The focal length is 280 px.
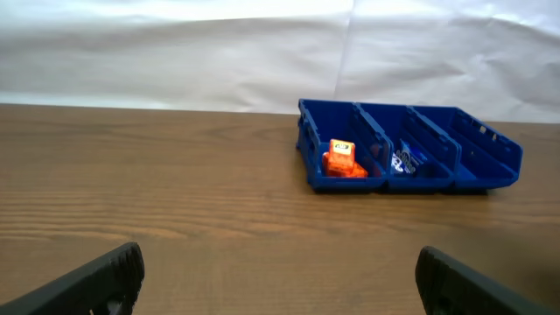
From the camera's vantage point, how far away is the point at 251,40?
21.00 inches

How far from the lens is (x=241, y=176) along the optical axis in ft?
1.366

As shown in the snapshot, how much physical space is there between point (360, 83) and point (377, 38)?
0.303 feet

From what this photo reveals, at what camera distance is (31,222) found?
0.311 metres

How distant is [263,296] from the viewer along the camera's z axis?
0.261 meters

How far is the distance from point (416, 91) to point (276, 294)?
545 mm

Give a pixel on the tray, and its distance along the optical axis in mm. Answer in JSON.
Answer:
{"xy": [437, 175], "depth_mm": 408}

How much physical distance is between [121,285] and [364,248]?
282 millimetres

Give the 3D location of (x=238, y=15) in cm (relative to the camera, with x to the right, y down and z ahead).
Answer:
(-6.4, -25.8, 51.0)

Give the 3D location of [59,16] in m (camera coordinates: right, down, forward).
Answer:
(-0.374, -0.249, 0.492)

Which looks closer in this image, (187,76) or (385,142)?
(385,142)

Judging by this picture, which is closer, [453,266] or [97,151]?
[453,266]

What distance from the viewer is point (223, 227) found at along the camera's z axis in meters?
0.329

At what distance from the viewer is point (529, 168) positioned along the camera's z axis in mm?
508

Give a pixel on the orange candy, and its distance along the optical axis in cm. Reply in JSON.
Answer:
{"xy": [340, 159], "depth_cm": 39.3}

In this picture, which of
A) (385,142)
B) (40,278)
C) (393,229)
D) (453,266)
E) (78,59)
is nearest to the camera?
(453,266)

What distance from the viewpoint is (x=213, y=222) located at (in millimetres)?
334

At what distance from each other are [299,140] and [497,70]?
1.613 ft

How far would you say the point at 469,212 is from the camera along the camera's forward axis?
0.389 meters
